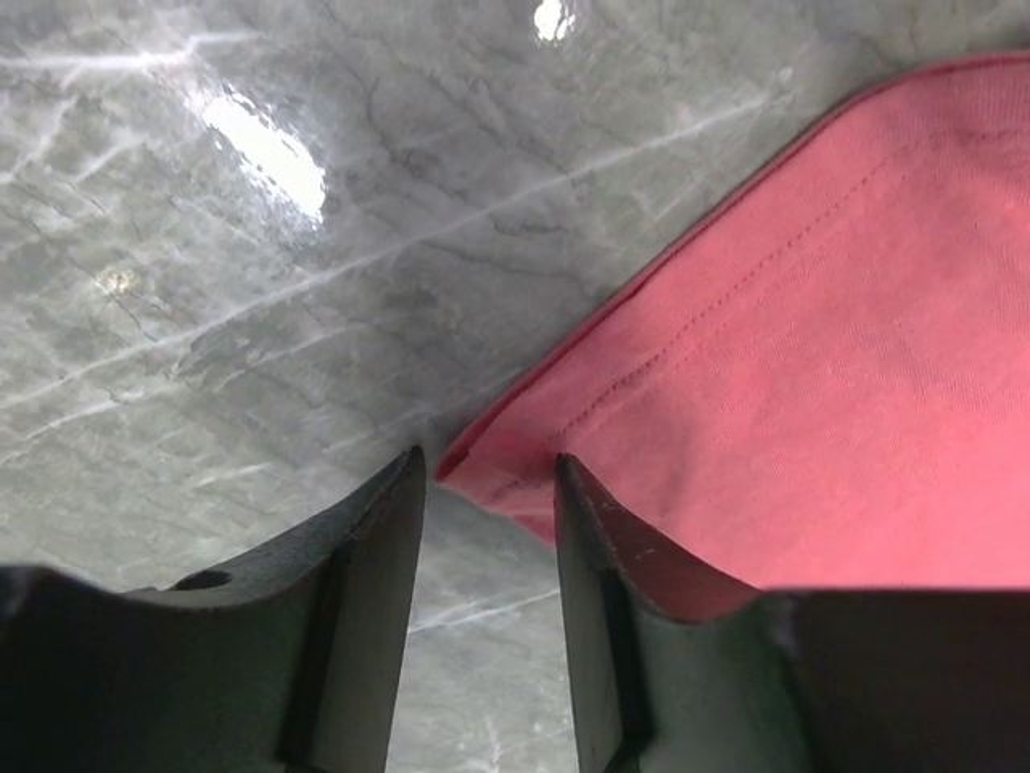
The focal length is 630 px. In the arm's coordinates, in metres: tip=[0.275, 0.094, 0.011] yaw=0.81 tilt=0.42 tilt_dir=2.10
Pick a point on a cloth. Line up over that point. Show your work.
Cloth: at (799, 395)
Where the gripper would land: (487, 460)
Offset right in the image ~ 0.075 m
Offset up in the image ~ 0.014 m
Image right, in the arm's axes = (cos(yaw), sin(yaw)) = (cos(0.81), sin(0.81)) = (0.689, 0.724)
Image up, in the arm's axes = (-sin(yaw), cos(yaw)) = (-0.724, 0.689)
Move = offset right * image right + offset up * image up = 0.075 * (0.689, 0.724) + 0.014 * (-0.724, 0.689) = (0.042, 0.064) m
Goal = tip + move = (0.275, 0.094) + (0.042, 0.064) = (0.317, 0.158) m
Distance to move = sqrt(0.042**2 + 0.064**2) = 0.077 m
Lined up before moving (within 0.02 m)? 0.077 >= 0.02, so no
